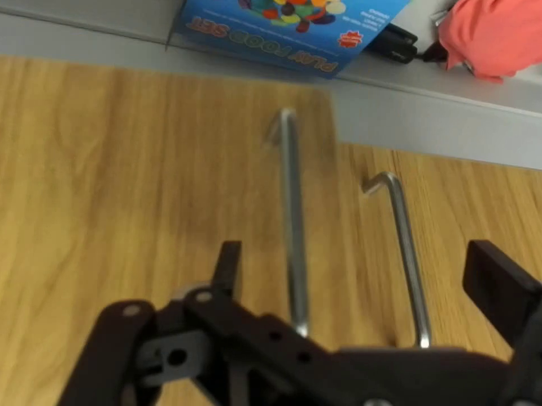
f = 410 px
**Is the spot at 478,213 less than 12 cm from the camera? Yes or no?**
no

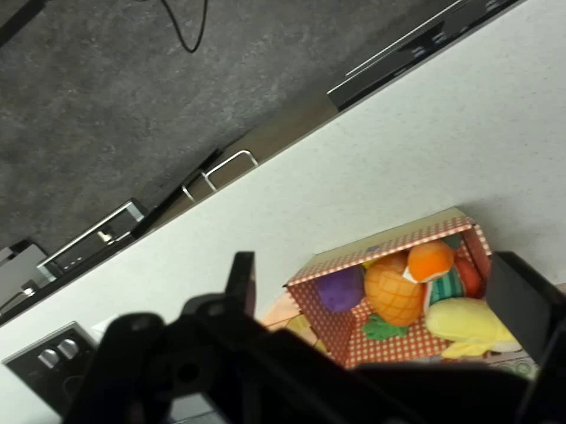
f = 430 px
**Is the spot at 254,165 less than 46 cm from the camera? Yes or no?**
no

